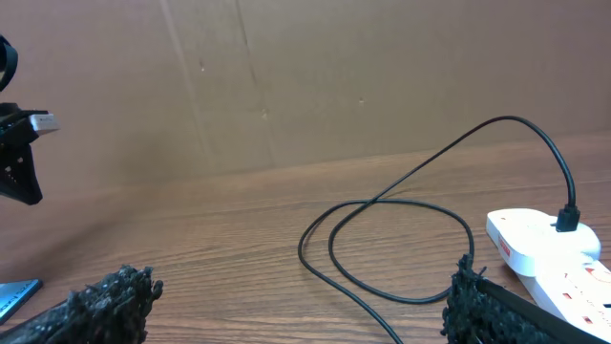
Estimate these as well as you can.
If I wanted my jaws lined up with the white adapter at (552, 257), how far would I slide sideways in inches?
right by 8.4 inches
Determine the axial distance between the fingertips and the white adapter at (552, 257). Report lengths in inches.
approx. 5.5 inches
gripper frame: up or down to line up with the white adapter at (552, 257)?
down
